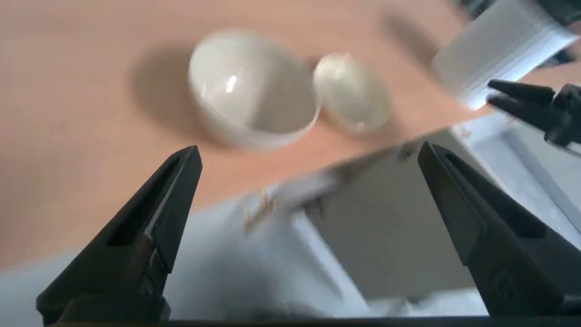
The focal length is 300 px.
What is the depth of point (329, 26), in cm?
55.0
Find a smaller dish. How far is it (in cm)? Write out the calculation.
Pixel: (349, 86)
Edge pixels: (334, 54), (369, 130)
Size in pixels = √((369 - 334)² + (130 - 54)²) = 84 px
Physical size ≈ 13.7 cm
Depth = focal length · physical size / size in pixels = 300 · 13.7 / 84 = 48.9 cm
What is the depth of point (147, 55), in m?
0.348
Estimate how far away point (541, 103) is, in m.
0.391
